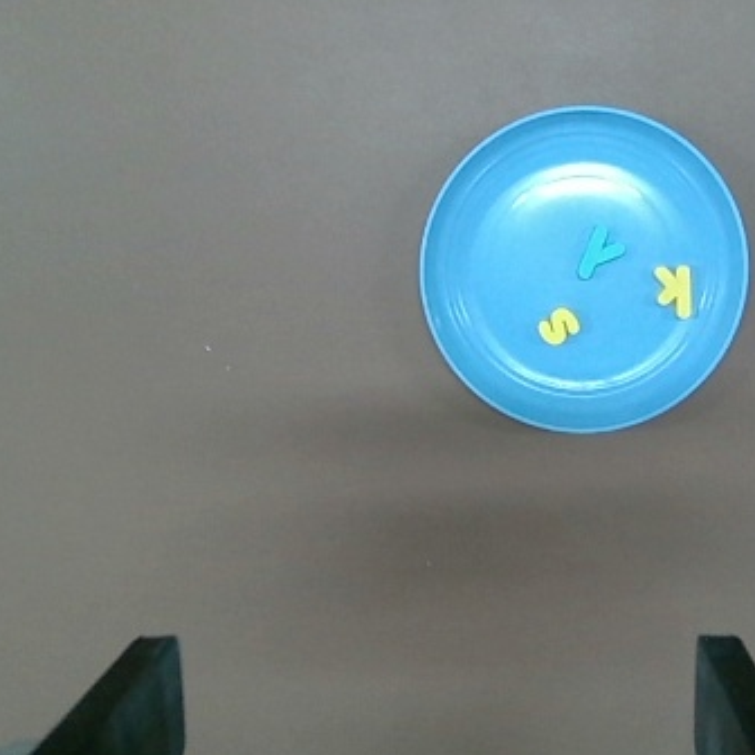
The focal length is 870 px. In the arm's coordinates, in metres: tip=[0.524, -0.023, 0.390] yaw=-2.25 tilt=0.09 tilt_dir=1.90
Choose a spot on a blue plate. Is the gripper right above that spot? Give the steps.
Blue plate: at (587, 250)
Spot straight below the gripper: (510, 323)
Error right in the image: about 0.047 m
Error up in the image: about 0.045 m
Image right, in the arm's axes = (cos(yaw), sin(yaw)) = (cos(-2.25), sin(-2.25)) = (-0.628, -0.778)
Image up, in the arm's axes = (-sin(yaw), cos(yaw)) = (0.778, -0.628)
Move = error right * image right + error up * image up = 0.047 * (-0.628, -0.778) + 0.045 * (0.778, -0.628) = (0.005, -0.065) m
New position = tip + move = (0.524, -0.023) + (0.005, -0.065) = (0.529, -0.088) m
Distance to move = sqrt(0.005^2 + (-0.065)^2) = 0.065 m
Lined up (within 0.02 m)? 0.065 >= 0.02, so no
